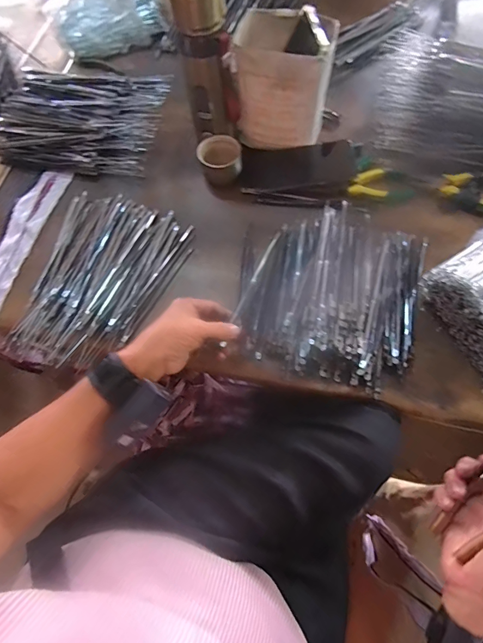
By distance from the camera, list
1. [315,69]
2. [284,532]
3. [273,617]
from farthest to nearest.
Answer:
1. [315,69]
2. [284,532]
3. [273,617]

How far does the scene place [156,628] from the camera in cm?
28.5

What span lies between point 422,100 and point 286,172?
0.226 meters

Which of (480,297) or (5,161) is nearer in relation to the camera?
(480,297)

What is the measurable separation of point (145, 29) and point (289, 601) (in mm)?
935

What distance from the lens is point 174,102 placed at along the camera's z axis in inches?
25.65

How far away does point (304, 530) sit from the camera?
43.3 centimetres

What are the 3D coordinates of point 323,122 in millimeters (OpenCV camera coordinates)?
(136, -332, 623)

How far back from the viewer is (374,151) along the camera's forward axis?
1.923 feet

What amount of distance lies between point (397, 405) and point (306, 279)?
0.191 m

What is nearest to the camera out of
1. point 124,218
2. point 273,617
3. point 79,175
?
point 273,617

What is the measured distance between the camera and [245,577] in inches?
15.56

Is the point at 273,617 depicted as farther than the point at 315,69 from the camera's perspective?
No

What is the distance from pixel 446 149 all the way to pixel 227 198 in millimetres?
337

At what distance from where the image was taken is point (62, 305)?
50.1 cm

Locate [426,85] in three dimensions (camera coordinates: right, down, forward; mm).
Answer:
(278, -356, 558)

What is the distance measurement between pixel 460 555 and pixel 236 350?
0.306 meters

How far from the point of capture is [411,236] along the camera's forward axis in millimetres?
521

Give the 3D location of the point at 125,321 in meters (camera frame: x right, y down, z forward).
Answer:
(-0.153, -0.001, 0.505)

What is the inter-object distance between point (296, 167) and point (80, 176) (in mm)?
356

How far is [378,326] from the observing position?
0.460 metres

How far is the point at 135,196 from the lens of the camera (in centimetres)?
58.4

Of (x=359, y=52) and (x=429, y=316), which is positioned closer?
(x=429, y=316)
